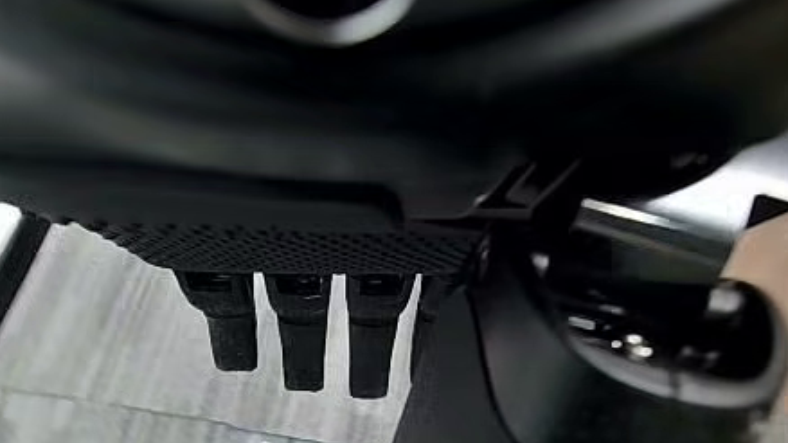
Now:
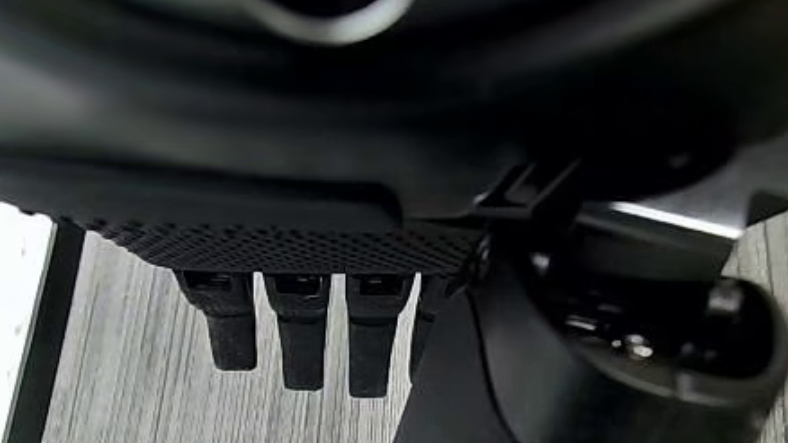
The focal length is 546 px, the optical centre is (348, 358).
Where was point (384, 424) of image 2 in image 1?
[307, 409]
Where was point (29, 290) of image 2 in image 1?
[2, 236]
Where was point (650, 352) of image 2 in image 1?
on the gripper
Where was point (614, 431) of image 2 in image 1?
on the gripper
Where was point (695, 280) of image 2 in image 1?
on the gripper
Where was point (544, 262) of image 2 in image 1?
on the gripper
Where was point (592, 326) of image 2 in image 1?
on the gripper
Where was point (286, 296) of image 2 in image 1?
on the gripper
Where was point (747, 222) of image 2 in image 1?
on the gripper
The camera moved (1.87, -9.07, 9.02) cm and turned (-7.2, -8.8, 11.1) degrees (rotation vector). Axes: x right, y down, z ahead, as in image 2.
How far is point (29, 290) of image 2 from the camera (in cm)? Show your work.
In image 1: (2, 236)
Lens distortion: small
Without the rotation = (2, 236) rotated by (7.2, 8.8, -11.1) degrees = (80, 234)
Parallax in y = 234 - 290 = -56 px
Pixels from centre = 234 - 358 = -124 px
Depth = (focal length * move down - pixels from centre * move ahead) / parallax = (546 * (-9.07) - (-124) * 9.02) / (-56) = (-4952.22 - (-1118.48)) / (-56) = -3833.74 / (-56) = 68.5 cm
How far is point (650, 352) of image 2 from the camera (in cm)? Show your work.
In image 1: it moves with the camera, so can't triangulate
Depth ≈ 6.5 cm
